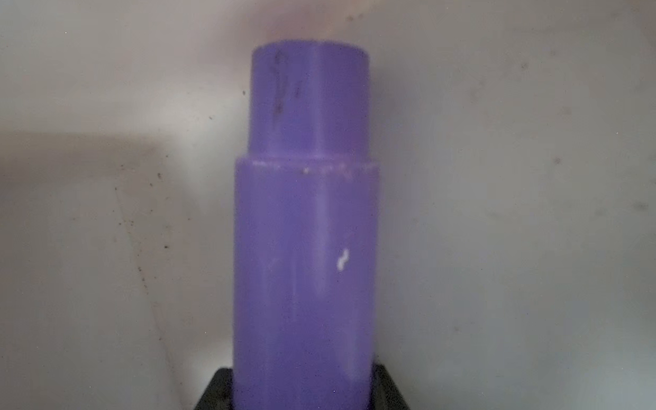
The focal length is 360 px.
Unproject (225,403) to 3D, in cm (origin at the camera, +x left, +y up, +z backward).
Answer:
(2.2, -4.0, -7.7)

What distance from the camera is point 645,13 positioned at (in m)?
0.066

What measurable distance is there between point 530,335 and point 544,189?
0.032 m

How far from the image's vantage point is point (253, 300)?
7.3cm

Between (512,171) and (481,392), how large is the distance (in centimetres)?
5.3

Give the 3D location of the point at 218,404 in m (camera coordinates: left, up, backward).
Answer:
(0.024, -0.040, -0.078)

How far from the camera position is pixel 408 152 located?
91 mm

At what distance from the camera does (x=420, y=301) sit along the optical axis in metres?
0.097

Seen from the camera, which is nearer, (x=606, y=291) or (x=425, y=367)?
(x=606, y=291)

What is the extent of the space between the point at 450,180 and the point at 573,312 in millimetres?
36

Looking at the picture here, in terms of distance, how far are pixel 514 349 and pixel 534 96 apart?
54mm

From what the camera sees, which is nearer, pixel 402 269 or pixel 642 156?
pixel 642 156

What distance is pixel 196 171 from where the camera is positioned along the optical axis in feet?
0.361

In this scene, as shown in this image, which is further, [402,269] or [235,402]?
[402,269]

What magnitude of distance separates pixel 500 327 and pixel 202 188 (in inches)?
3.52

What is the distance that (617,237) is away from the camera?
0.076 m

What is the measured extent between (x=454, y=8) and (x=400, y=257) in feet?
0.189

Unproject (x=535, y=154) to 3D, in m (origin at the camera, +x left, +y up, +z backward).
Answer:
(-0.044, 0.010, -0.079)

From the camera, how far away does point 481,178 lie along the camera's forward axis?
85 mm

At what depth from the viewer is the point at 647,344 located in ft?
0.253

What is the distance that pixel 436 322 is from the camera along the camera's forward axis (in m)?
0.097
